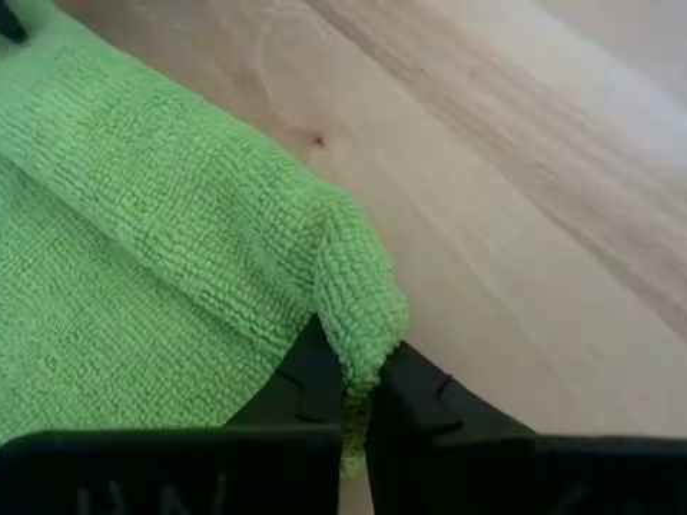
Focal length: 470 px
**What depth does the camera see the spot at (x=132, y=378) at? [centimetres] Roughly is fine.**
Around 11 centimeters.

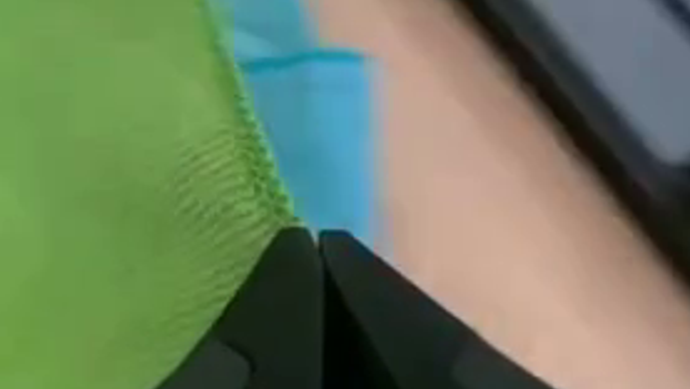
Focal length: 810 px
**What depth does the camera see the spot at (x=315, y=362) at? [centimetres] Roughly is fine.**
Around 7 centimeters.

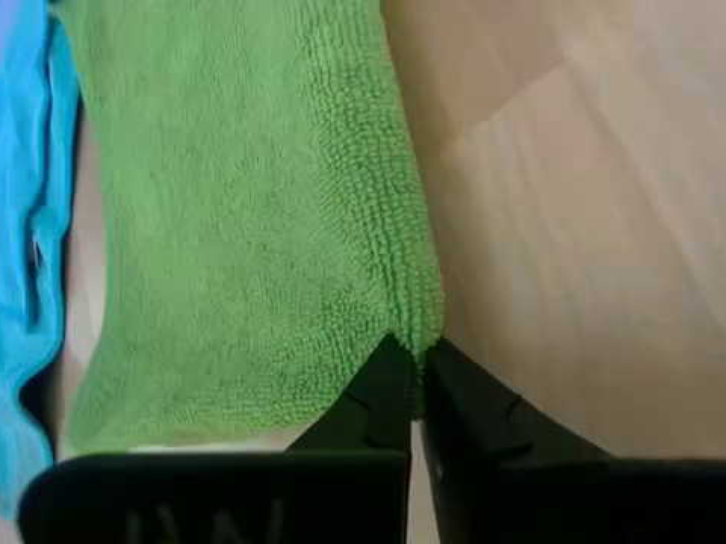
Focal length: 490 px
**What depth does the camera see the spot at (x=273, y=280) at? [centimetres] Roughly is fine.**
Around 15 centimeters.

